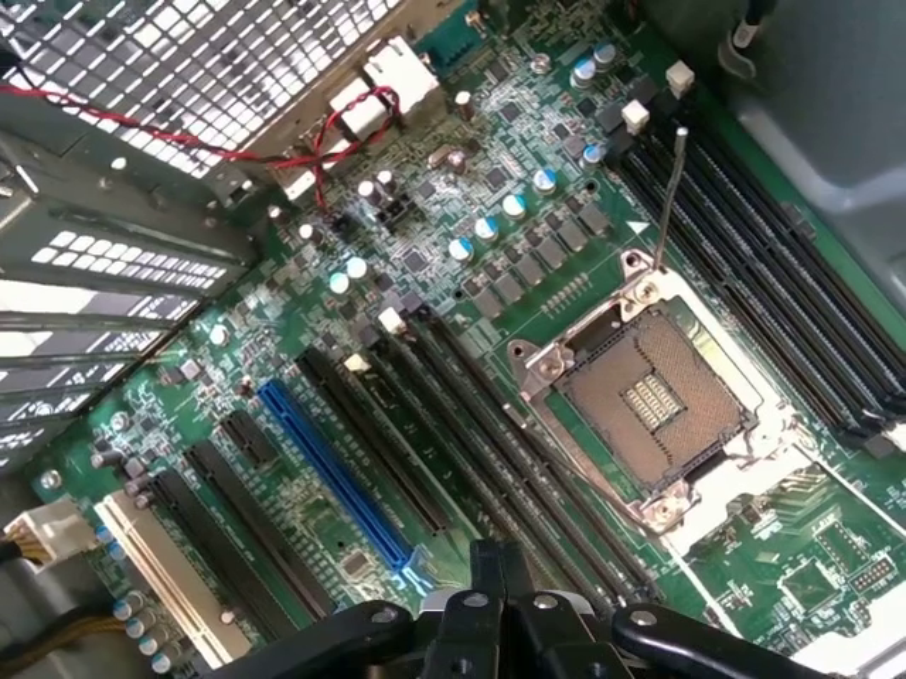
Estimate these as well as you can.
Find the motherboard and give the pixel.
(467, 283)

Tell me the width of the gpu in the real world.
This photo doesn't show any gpu.

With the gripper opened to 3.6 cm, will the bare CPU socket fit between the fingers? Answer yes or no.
No

